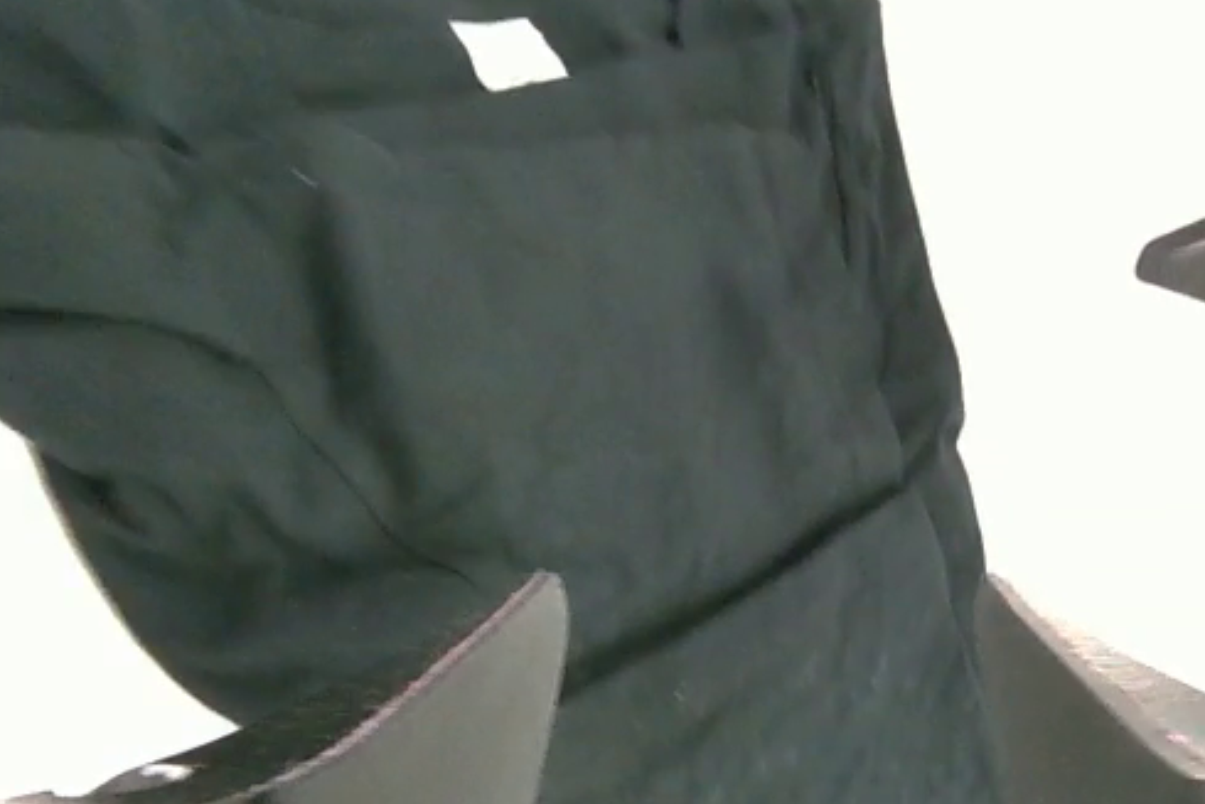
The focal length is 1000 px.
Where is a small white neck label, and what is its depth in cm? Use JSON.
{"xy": [507, 50], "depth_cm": 27.9}
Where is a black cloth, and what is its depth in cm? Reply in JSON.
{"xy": [365, 335], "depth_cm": 24.2}
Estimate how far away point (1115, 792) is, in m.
0.090
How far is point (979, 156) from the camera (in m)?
0.435
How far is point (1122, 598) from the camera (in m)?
0.479
